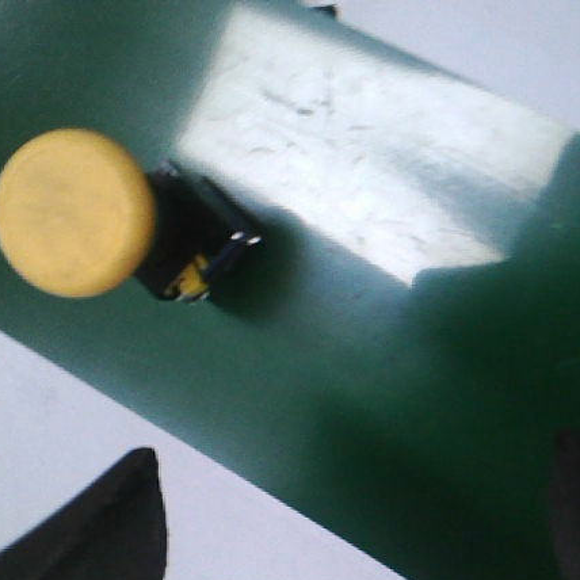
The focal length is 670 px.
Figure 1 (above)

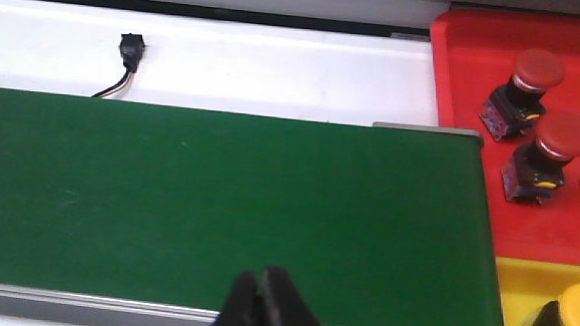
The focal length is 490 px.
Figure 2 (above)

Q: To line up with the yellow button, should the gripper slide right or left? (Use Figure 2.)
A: right
